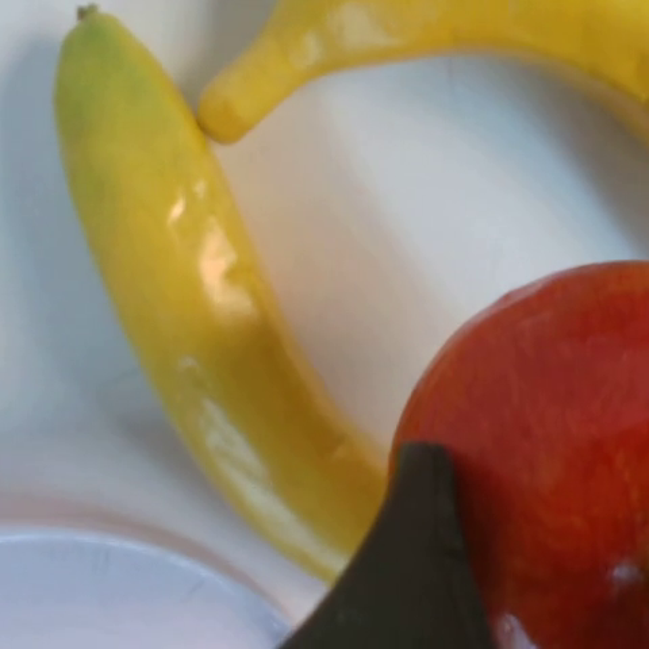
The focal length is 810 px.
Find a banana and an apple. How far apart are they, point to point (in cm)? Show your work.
Banana: pixel (250, 411), depth ~ 18.4 cm
Apple: pixel (619, 409), depth ~ 9.1 cm
Difference in the image plane ~ 5.6 cm
Depth difference = 18.4 - 9.1 = 9.3 cm
Straight-line distance = sqrt(difference in the image plane**2 + depth difference**2) = sqrt(5.6**2 + 9.3**2) = 10.9 cm
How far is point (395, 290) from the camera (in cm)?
21.1
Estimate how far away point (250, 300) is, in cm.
18.4
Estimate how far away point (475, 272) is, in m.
0.210
